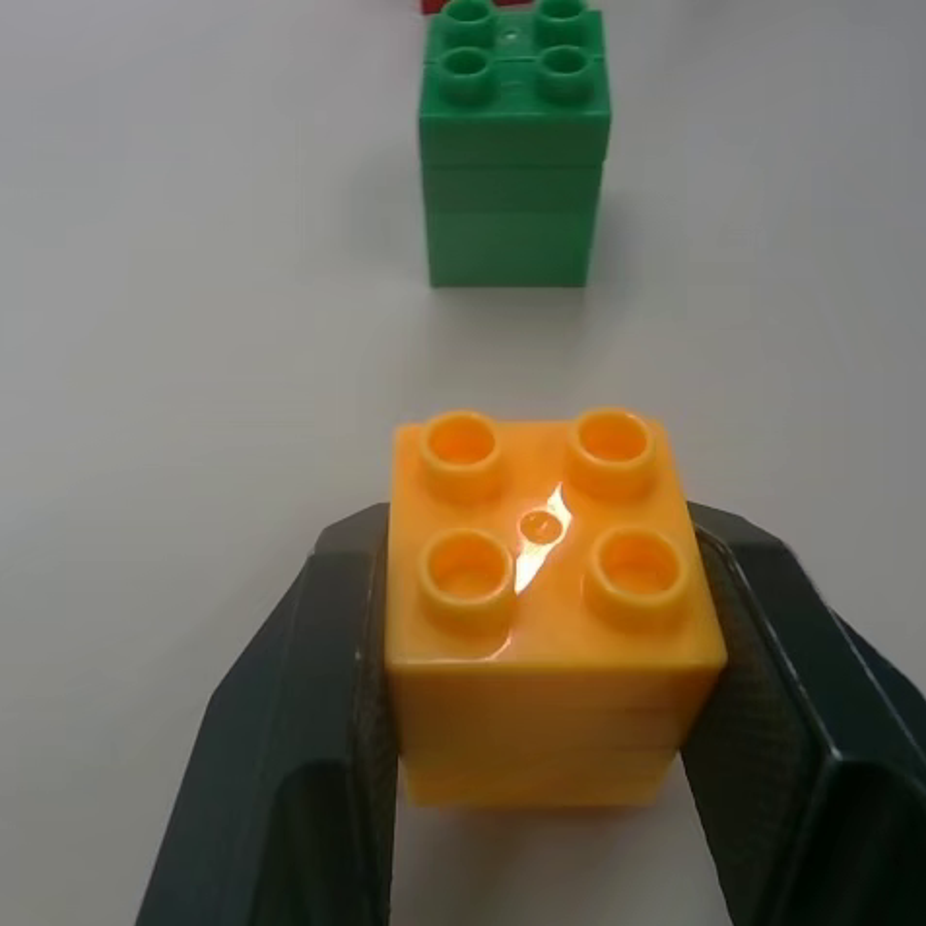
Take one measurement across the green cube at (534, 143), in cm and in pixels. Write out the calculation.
Actual size ≈ 3.2 cm
Opposite edges: (420, 143), (608, 143)
Size in pixels = 608 - 420 = 188 px
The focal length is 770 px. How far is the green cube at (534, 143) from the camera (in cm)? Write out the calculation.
Distance = focal length × actual size / size in pixels = 770 × 3.2 / 188 = 13.1 cm
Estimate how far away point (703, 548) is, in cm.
8.0
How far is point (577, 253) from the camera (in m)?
0.146
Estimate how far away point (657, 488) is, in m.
0.083
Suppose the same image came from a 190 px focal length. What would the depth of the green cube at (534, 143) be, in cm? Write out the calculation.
Distance = focal length × actual size / size in pixels = 190 × 3.2 / 188 = 3.2 cm
